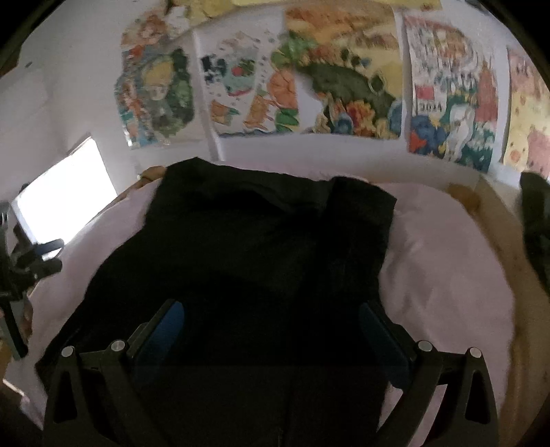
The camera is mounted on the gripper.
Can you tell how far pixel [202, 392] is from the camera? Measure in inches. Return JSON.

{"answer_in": 6.3}

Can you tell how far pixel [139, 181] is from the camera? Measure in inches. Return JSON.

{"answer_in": 27.9}

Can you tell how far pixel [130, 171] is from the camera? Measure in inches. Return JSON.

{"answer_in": 35.2}

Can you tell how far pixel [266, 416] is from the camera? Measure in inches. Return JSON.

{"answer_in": 5.6}

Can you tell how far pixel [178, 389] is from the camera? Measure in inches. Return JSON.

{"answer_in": 6.4}

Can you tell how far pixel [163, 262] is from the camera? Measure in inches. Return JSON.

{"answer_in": 13.1}

